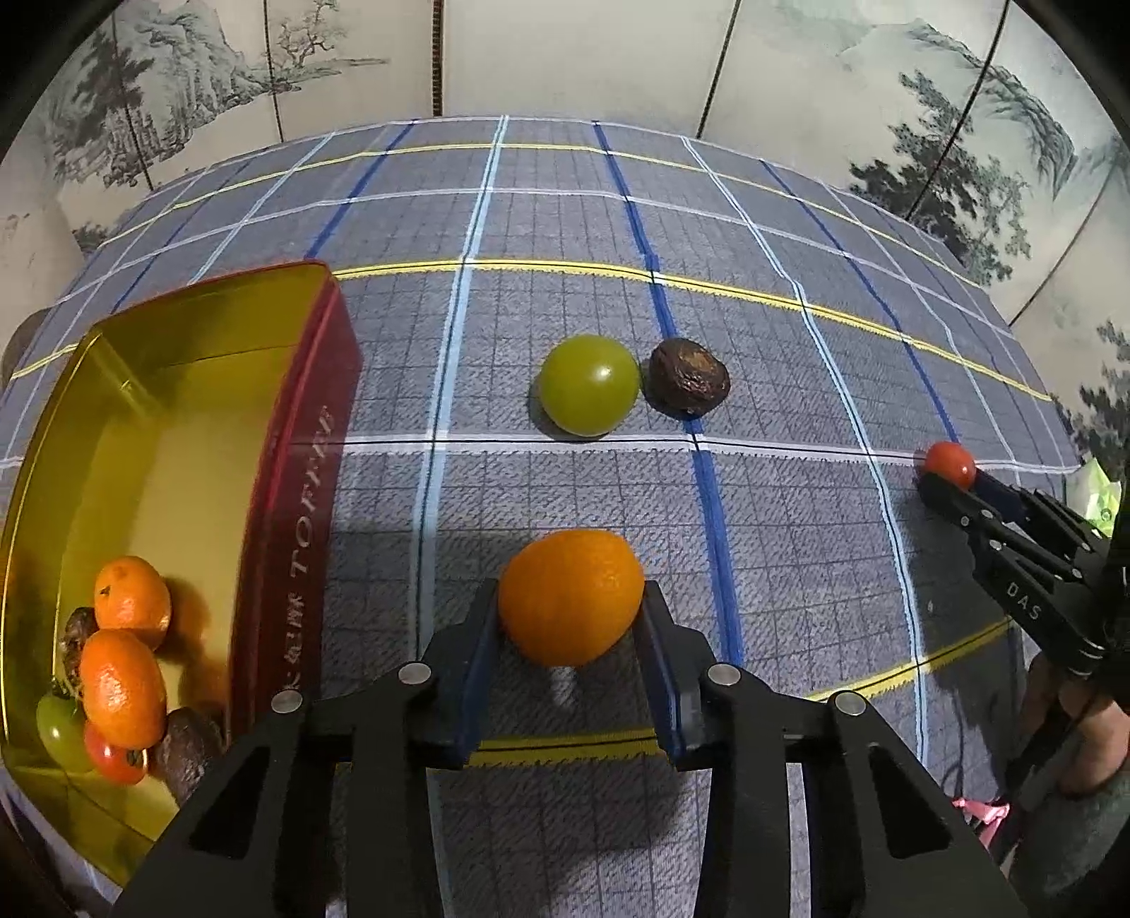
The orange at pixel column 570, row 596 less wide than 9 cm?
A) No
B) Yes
B
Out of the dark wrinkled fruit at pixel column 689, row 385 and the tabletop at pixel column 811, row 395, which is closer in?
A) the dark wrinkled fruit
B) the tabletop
A
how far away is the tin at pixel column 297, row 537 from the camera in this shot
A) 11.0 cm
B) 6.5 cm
A
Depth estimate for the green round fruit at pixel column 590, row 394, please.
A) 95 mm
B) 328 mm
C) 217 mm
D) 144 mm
D
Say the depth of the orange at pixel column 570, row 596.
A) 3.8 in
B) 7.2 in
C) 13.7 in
A
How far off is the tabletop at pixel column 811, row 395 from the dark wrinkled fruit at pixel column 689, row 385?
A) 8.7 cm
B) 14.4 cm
A
